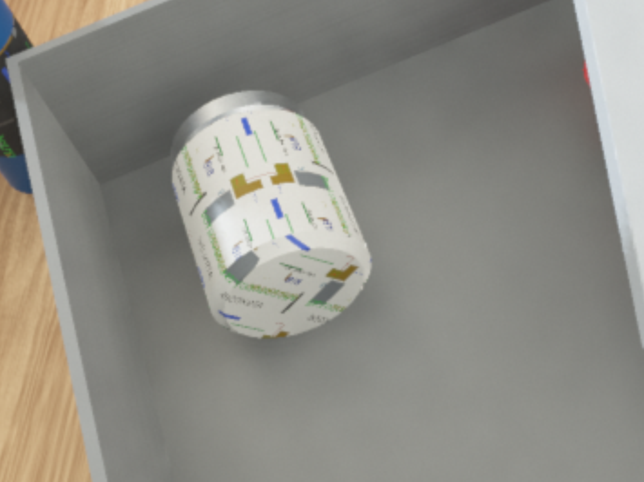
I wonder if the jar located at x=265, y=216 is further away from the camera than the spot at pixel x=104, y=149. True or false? False
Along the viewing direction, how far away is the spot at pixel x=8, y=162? Estimated at 28.3 inches.
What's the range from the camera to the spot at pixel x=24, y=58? Around 25.1 inches.
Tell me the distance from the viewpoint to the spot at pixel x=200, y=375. Somewhere near 25.4 inches.
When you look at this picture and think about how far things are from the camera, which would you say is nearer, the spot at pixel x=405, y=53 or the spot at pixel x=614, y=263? That's the spot at pixel x=614, y=263.
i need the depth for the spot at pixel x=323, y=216 Somewhere near 23.2 inches.
